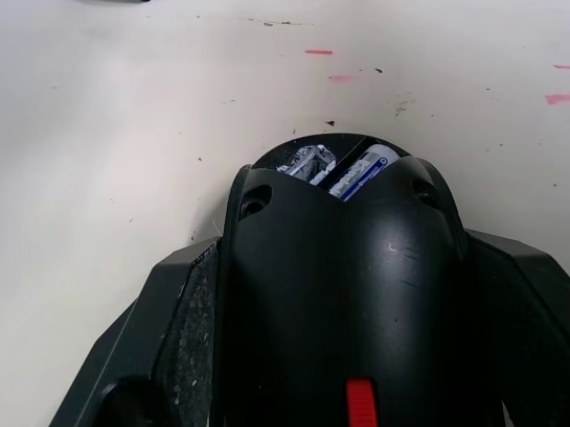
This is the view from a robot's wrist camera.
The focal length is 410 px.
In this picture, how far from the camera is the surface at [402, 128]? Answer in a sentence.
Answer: The camera sees the surface at [402, 128] at a depth of 14.4cm.
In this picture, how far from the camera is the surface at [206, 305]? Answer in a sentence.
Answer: The camera sees the surface at [206, 305] at a depth of 8.0cm.
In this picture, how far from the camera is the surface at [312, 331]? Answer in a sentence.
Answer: The camera sees the surface at [312, 331] at a depth of 7.9cm.
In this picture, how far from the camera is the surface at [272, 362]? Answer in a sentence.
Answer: The camera sees the surface at [272, 362] at a depth of 7.6cm.
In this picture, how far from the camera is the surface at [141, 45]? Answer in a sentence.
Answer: The camera sees the surface at [141, 45] at a depth of 18.3cm.
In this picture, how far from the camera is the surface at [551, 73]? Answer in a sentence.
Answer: The camera sees the surface at [551, 73] at a depth of 15.6cm.
